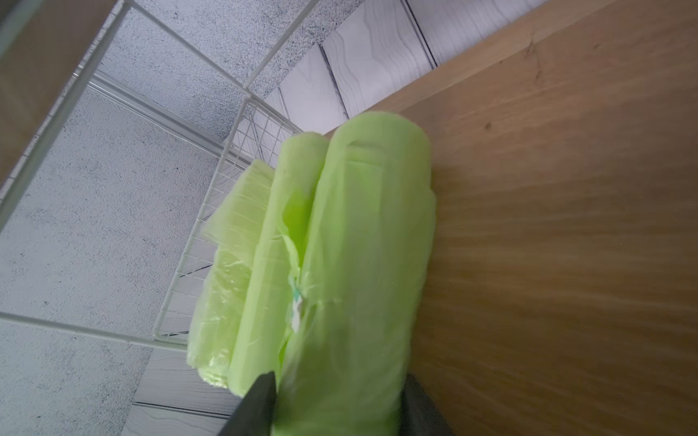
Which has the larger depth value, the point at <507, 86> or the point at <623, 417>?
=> The point at <507, 86>
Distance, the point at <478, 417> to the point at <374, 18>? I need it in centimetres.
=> ~35.9 cm
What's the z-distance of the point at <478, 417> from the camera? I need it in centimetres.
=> ~8.9 cm
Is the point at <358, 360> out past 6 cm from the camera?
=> Yes
